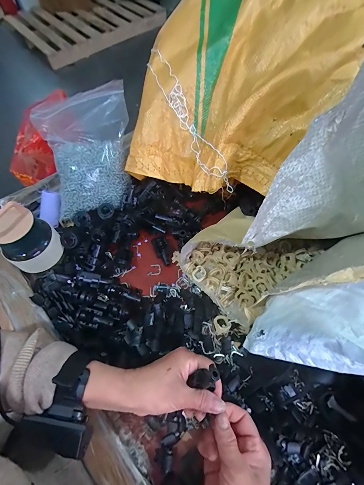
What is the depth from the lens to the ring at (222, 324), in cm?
35.9
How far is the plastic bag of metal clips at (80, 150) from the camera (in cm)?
41.8
